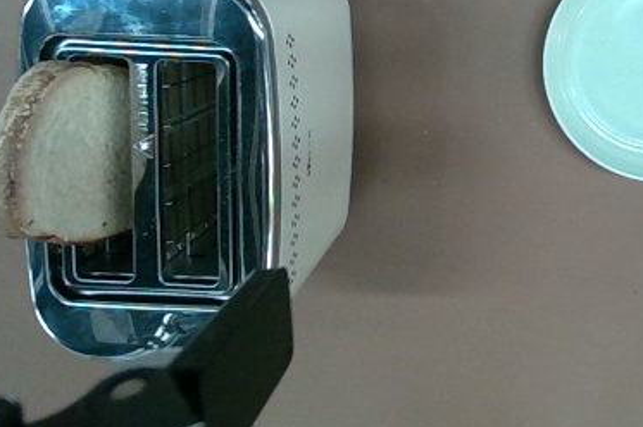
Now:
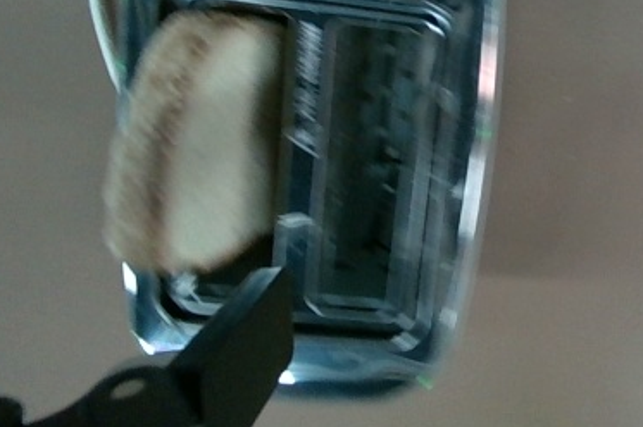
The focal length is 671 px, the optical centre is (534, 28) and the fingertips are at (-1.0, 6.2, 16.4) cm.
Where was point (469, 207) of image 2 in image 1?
[266, 194]
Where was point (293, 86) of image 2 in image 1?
[135, 110]
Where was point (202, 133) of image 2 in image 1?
[55, 138]
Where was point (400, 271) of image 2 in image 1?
[224, 250]
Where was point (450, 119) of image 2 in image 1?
[244, 126]
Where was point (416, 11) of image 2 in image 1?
[210, 49]
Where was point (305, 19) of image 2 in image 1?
[138, 61]
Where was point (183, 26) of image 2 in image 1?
[42, 67]
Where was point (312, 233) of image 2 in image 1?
[159, 221]
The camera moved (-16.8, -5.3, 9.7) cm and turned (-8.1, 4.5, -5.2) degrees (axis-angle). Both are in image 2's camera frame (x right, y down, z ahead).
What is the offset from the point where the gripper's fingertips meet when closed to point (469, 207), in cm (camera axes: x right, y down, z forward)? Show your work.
Match in image 1: (266, 194)
Lens distortion: small
Without the rotation = (266, 194) rotated by (8.1, -4.5, 5.2) degrees = (200, 73)
Parallax in x = 200 - 469 = -269 px
Pixels from centre = 200 - 534 = -334 px
Depth = (focal length * move right - pixels from centre * move ahead) / parallax = (671 * (-16.8) - (-334) * 9.7) / (-269) = (-11272.8 - (-3239.8)) / (-269) = -8033 / (-269) = 29.9 cm
Right of the camera = (x - centre x) * depth / focal length = (469 - 534) * 29.9 / 671 = -2.9 cm
Down from the camera = (y - centre y) * depth / focal length = (207 - 28) * 29.9 / 671 = 8.0 cm
Offset = (right, down, depth) - fingertips = (-2.9, 8.0, 29.9) - (-1.0, 6.2, 16.4) = (-1.9, 1.8, 13.5) cm
If I closed now, would that point be between the fingertips? no
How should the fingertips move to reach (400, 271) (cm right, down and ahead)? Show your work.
Match in image 1: (224, 250)
Lens distortion: small
Without the rotation = (224, 250) rotated by (8.1, -4.5, 5.2) degrees = (154, 125)
Parallax in x = 154 - 400 = -246 px
Pixels from centre = 154 - 534 = -380 px
Depth = (focal length * move right - pixels from centre * move ahead) / parallax = (671 * (-16.8) - (-380) * 9.7) / (-246) = (-11272.8 - (-3686)) / (-246) = -7586.8 / (-246) = 30.8 cm
Right of the camera = (x - centre x) * depth / focal length = (400 - 534) * 30.8 / 671 = -6.2 cm
Down from the camera = (y - centre y) * depth / focal length = (271 - 28) * 30.8 / 671 = 11.2 cm
Offset = (right, down, depth) - fingertips = (-6.2, 11.2, 30.8) - (-1.0, 6.2, 16.4) = (-5.2, 5.0, 14.4) cm
If I closed now, would that point be between the fingertips? no
